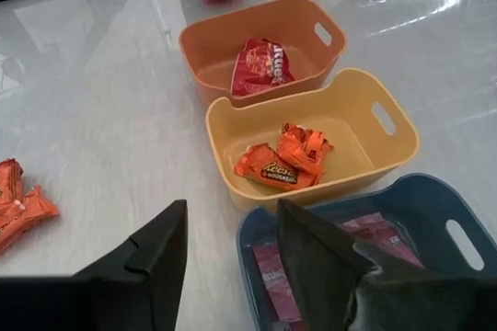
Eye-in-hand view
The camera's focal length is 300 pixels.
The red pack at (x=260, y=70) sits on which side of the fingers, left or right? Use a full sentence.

The side of the gripper that the red pack at (x=260, y=70) is on is the right.

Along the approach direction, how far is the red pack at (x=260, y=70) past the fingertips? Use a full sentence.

In the pointing direction, the distance still to close between the jaws and the red pack at (x=260, y=70) is 9.7 inches.

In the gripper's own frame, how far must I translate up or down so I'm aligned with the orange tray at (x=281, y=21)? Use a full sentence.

The up/down move of the end effector in its own frame that lines it up with the orange tray at (x=281, y=21) is 3.5 inches up.

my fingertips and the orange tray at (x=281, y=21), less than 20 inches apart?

Yes.

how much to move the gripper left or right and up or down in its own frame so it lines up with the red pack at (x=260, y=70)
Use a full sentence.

To line the gripper up with the red pack at (x=260, y=70) in its own frame, it should move 1.8 inches right and 1.5 inches up.

